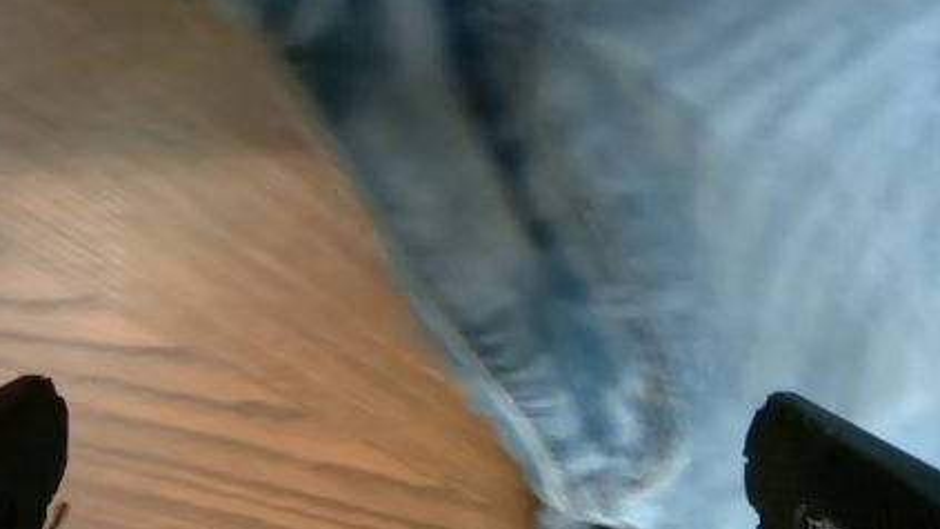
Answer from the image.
> How far apart are the jaw tips and the denim? Tell me briefly.
Around 0.148 meters, I'd say.
